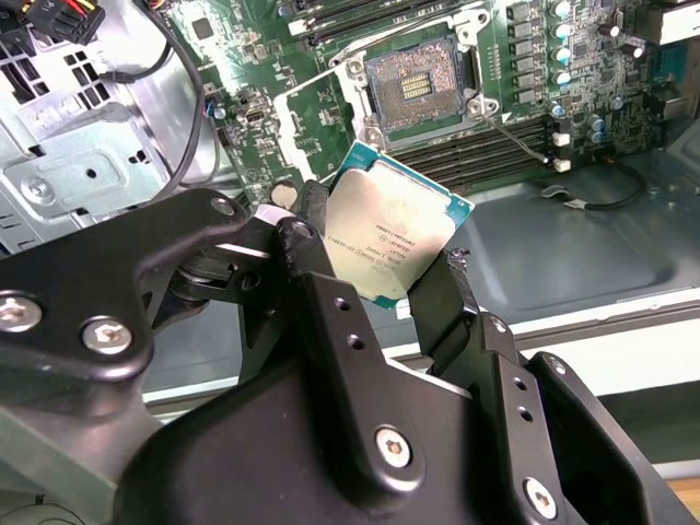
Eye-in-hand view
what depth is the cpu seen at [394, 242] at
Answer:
~14.5 cm
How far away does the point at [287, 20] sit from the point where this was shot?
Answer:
~26.3 cm
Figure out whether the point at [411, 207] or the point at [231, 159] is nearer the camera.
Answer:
the point at [411, 207]
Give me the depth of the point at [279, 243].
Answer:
~11.0 cm
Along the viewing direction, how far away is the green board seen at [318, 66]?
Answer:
~28.2 cm
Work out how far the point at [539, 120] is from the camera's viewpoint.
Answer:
~29.8 cm
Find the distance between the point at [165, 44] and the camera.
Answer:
~27.9 cm
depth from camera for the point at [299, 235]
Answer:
~11.2 cm
